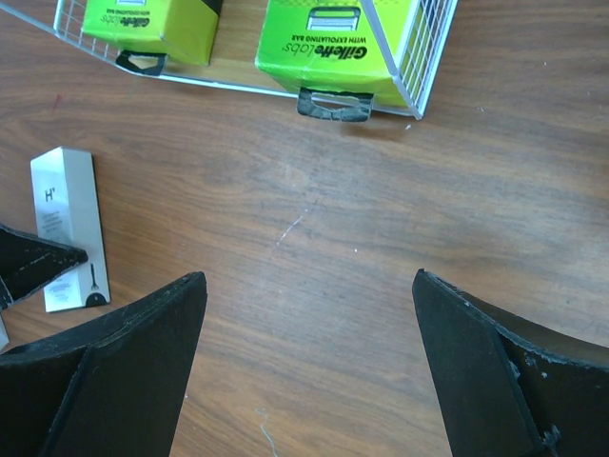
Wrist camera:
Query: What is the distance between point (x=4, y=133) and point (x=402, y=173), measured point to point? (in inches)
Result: 20.5 inches.
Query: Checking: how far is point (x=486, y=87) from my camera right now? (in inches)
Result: 9.8 inches.
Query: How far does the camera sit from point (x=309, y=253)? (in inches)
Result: 11.9 inches.
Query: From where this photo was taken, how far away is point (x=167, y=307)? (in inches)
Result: 4.3 inches.
